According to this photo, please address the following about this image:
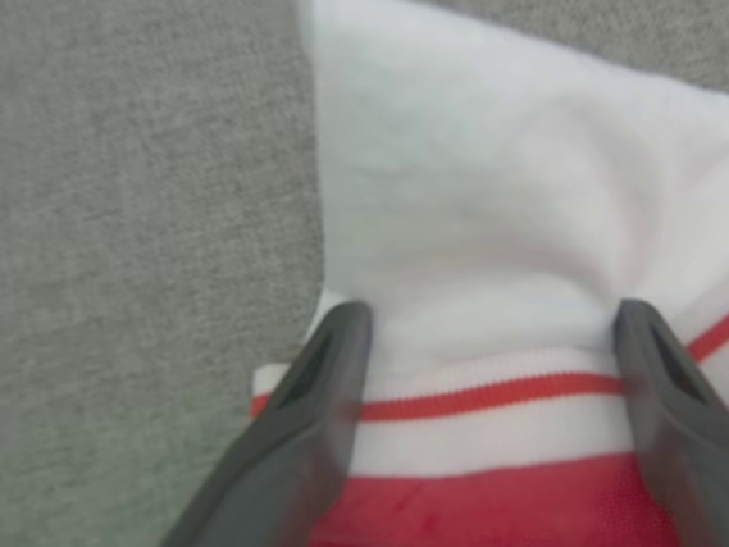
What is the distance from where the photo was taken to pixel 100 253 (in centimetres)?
11.7

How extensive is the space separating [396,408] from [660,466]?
0.041 meters

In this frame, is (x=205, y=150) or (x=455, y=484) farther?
(x=205, y=150)

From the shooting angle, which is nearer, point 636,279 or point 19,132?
point 636,279

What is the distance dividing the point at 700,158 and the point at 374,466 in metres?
0.070

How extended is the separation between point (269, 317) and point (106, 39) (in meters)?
0.062

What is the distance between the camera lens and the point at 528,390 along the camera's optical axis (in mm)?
93

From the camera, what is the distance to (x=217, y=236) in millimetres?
112

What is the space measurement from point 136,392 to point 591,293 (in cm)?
7.4

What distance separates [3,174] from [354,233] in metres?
0.066

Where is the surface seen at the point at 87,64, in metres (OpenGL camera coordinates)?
(-0.049, 0.038, -0.126)

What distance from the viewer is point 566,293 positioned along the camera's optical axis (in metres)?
0.095

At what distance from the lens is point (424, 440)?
0.314ft

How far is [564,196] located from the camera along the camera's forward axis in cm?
9.0

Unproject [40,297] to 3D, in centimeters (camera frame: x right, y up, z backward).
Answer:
(-5.3, -0.4, -11.8)

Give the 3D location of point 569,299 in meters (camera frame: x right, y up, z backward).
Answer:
(0.032, -0.004, -0.095)

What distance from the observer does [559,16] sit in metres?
0.104

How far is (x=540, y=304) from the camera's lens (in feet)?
0.316

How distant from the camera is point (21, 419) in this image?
0.377 ft

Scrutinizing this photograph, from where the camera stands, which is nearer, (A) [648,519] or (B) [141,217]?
(A) [648,519]
